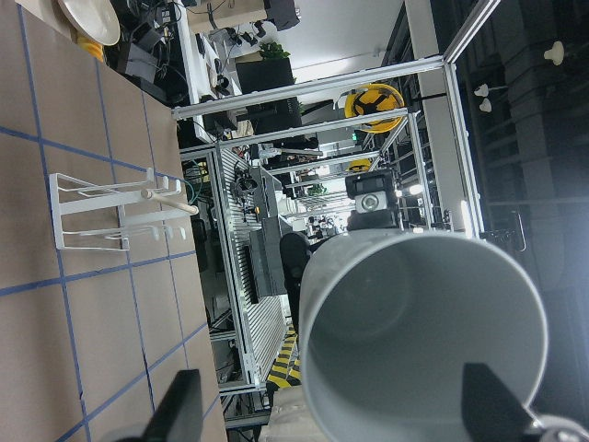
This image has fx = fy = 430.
Determine the distance from the spot at (190,61) to the spot at (6,200). Give it in m. Leave out the unit. -> 1.60
For the spot at (69,188) and the spot at (179,80), whose distance to the camera is larger? -> spot at (179,80)
What's the depth of the spot at (6,200) in this frame (m)? Leave out the unit. -> 0.62
Compare the depth of the spot at (190,61) and the spot at (146,51). Which is farther? -> spot at (190,61)
If I'm looking through this camera, how far away is the spot at (210,165) (m)? Leave out the unit. -> 2.03
Let me know the depth of the spot at (214,190). Give it in m. Leave out the unit. -> 2.02
